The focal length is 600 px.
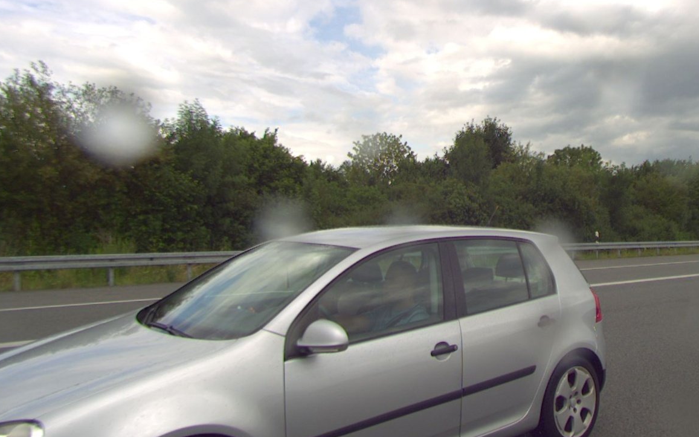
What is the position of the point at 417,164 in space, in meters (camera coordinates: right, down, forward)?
(6.19, -4.62, 53.18)

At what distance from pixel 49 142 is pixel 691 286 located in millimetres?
22336

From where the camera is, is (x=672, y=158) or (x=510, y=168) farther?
(x=672, y=158)

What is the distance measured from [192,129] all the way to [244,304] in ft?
79.9

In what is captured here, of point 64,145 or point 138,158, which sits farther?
point 138,158

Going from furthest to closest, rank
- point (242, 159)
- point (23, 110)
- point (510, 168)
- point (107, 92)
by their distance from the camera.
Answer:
point (510, 168) > point (242, 159) > point (107, 92) > point (23, 110)

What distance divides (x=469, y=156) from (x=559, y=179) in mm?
7598

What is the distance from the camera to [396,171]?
2120 inches

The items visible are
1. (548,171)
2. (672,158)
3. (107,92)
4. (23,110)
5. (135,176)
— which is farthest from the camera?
(672,158)

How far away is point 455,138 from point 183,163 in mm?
17618

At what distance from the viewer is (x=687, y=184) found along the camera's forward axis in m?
50.6

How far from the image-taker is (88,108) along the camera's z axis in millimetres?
27775

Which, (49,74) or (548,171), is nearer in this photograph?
(49,74)

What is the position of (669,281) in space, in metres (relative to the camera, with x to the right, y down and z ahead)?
(8.44, 1.60, 14.88)

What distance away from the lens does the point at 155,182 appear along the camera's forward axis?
26.1m

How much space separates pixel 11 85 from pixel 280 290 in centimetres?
2334

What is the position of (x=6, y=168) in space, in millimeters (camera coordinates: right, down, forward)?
(-12175, -1698, 23456)

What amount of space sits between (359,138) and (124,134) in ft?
113

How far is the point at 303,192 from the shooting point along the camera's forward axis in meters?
35.7

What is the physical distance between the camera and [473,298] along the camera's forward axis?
5037 mm

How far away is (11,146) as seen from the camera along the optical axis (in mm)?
24077

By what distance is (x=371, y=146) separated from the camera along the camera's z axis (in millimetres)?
54500

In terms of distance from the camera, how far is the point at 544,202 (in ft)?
129
